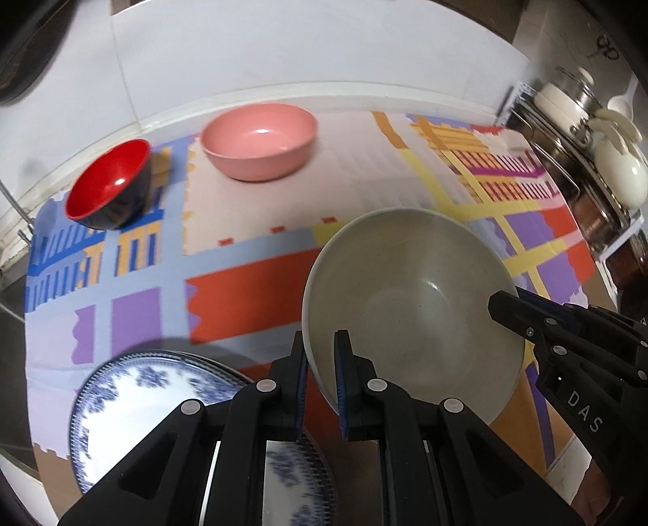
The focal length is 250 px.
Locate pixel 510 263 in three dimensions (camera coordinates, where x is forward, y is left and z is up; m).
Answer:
(0.226, -0.217, 0.013)

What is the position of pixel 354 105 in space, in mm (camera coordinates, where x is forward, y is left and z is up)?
(314, -50, 258)

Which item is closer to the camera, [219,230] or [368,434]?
[368,434]

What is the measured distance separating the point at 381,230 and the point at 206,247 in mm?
153

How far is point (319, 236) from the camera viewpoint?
0.716ft

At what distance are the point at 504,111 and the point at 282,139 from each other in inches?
20.02

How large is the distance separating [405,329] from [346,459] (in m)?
0.099

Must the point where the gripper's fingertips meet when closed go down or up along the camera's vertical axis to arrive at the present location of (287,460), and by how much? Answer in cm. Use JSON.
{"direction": "down", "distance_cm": 7.3}

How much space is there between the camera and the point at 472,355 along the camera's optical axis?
0.403 ft

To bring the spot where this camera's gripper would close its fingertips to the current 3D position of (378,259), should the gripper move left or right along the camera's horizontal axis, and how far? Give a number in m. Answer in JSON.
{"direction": "right", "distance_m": 0.033}

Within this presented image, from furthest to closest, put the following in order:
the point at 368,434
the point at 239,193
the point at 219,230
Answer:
the point at 239,193, the point at 219,230, the point at 368,434

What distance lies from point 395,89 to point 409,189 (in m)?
0.215

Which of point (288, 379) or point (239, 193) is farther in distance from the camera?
point (239, 193)

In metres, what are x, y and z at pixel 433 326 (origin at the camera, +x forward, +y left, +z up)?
(0.142, -0.069, -0.032)

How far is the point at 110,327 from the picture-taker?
0.160 m

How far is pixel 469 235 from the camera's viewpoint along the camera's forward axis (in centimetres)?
12.3

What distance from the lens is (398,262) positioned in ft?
0.470

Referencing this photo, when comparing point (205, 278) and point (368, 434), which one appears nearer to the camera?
point (368, 434)

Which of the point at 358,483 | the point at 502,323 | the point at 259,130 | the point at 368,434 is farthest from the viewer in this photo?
the point at 259,130

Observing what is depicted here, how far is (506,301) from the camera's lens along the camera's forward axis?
0.098 m

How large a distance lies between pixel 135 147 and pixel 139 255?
0.128 m

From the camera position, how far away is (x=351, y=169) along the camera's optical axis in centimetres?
26.5

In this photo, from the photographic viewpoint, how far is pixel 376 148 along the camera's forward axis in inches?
11.48

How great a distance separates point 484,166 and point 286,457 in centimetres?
45.2

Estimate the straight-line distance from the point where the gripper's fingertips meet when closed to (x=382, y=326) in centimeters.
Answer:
3.8

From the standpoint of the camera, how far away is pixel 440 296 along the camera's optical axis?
0.144m

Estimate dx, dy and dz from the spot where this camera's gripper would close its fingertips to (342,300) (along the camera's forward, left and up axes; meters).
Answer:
(0.002, -0.012, 0.021)
